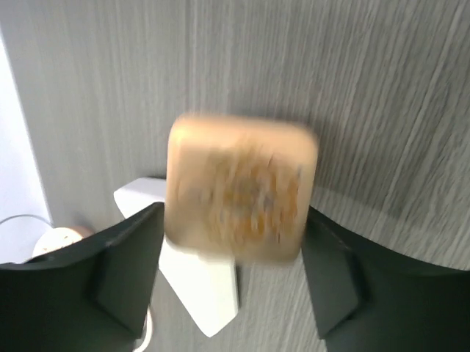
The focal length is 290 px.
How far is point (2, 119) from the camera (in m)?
0.470
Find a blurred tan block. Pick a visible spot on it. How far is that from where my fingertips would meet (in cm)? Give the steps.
Where the fingertips would meet: pixel (230, 210), depth ~ 14.9 cm
Blurred tan block: pixel (242, 194), depth ~ 12.8 cm
Forward = object depth - fingertip depth = 12.8 - 14.9 = -2.1 cm
Right of the fingertips ~ 0.6 cm
Down from the fingertips ~ -1.0 cm
Distance = sqrt(forward**2 + right**2 + down**2) = sqrt((-2.1)**2 + 0.6**2 + (-1.0)**2) = 2.4 cm
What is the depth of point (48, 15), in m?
0.314
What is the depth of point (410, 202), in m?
0.135
